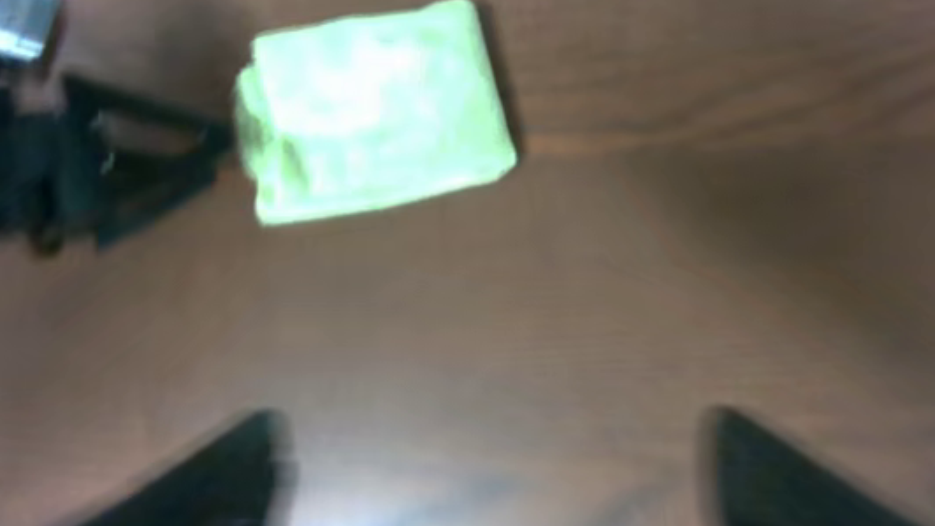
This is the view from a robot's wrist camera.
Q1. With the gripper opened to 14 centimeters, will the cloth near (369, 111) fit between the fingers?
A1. yes

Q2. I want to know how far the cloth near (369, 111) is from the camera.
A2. 316 millimeters

